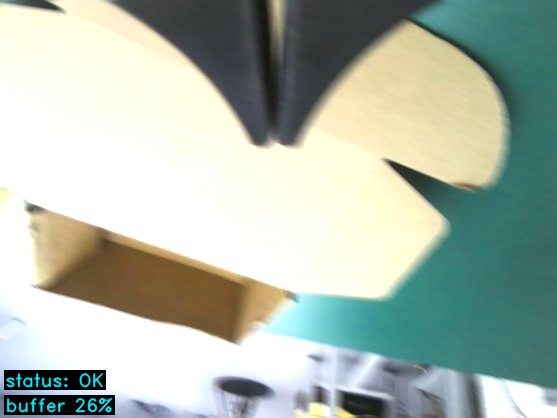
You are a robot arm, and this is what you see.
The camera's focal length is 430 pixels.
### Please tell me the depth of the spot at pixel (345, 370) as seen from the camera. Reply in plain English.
Estimated at 288 centimeters.

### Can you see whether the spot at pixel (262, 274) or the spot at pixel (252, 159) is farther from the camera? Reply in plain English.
The spot at pixel (262, 274).

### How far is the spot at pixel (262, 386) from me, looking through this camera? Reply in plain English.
It's about 340 centimeters away.

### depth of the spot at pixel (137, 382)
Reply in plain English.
Depth: 384 centimeters.

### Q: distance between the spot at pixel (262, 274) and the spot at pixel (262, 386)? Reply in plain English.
318 centimeters or so.

